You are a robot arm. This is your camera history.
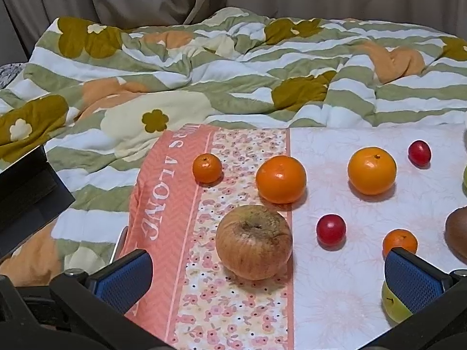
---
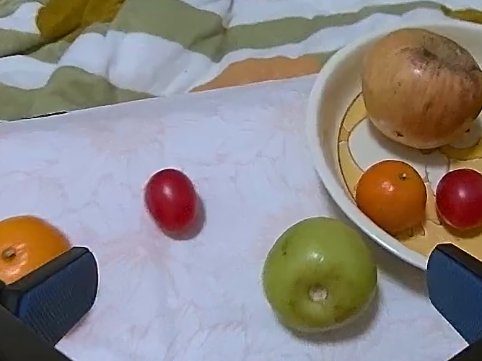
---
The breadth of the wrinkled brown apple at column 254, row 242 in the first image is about 7 cm.
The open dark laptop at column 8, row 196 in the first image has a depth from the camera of 70 cm.
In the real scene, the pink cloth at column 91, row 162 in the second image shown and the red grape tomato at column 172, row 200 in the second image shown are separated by 8 cm, point to point.
